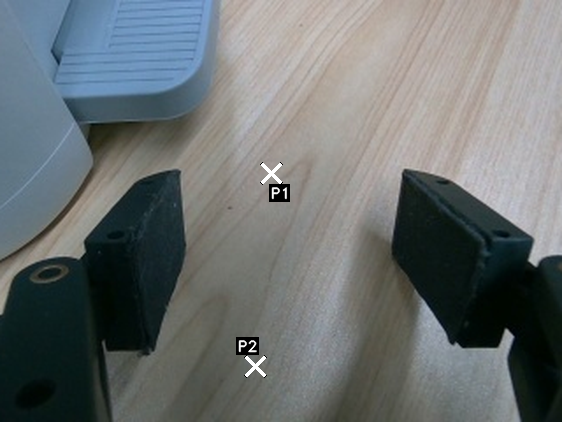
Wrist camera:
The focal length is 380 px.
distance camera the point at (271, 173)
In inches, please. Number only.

4.6

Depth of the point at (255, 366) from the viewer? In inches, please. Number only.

3.7

